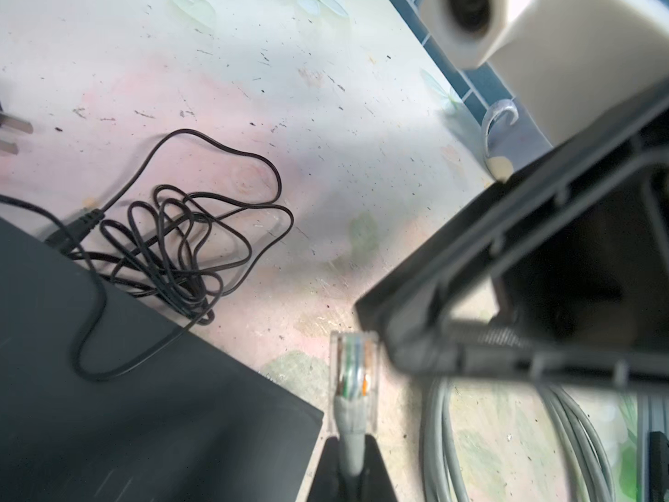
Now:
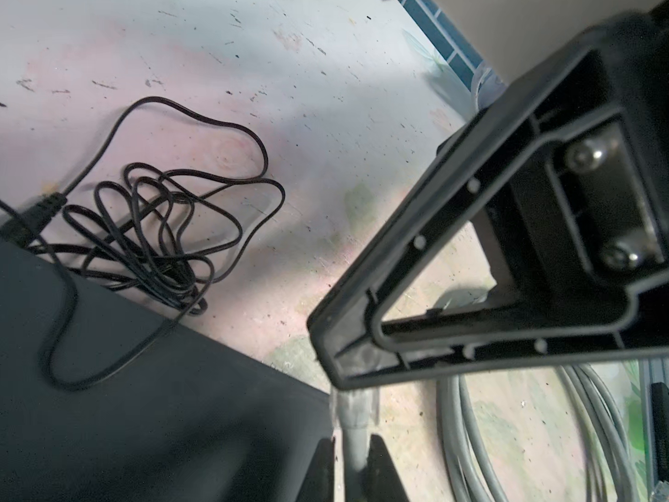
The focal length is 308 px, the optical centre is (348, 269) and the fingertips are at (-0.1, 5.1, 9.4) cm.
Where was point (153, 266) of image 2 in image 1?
[171, 278]
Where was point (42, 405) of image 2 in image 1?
[70, 391]
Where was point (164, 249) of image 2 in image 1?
[182, 264]
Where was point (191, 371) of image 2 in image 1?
[194, 374]
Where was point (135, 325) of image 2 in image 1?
[153, 327]
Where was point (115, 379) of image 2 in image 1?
[130, 375]
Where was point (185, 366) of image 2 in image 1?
[189, 369]
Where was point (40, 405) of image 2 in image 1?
[68, 390]
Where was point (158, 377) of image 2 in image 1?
[166, 376]
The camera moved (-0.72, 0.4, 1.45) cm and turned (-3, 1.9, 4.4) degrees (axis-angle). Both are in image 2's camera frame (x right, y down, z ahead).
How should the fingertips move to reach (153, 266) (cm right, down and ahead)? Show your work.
Match in image 1: (171, 278)
Lens distortion: small, but non-square pixels can throw off triangulation
Estimated depth ≈ 12.4 cm
Right of the camera = (x - centre x) × depth / focal length = (153 - 348) × 12.4 / 308 = -7.9 cm
Down from the camera = (y - centre y) × depth / focal length = (266 - 269) × 12.4 / 308 = -0.1 cm
From the fingertips = (right, down, depth) - fingertips = (-7.9, -0.1, 12.4) - (-0.1, 5.1, 9.4) = (-7.8, -5.2, 3.0) cm
Between the fingers? no
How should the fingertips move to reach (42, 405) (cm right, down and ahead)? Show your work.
Match in image 1: (70, 391)
Lens distortion: small
Without the rotation = (70, 391) rotated by (3, -1.9, -4.4) degrees = (67, 397)
Parallax in x = 67 - 42 = 25 px
Pixels from centre = 67 - 348 = -281 px
Depth = (focal length × move right - pixels from centre × move ahead) / parallax = (308 × (-0.72) - (-281) × 1.45) / 25 = (-221.76 - (-407.45)) / 25 = 185.69 / 25 = 7.4 cm
Right of the camera ≈ -7.4 cm
Down from the camera ≈ 3.0 cm
From the fingertips = (right, down, depth) - fingertips = (-7.4, 3.0, 7.4) - (-0.1, 5.1, 9.4) = (-7.3, -2.1, -2.0) cm
Between the fingers? no
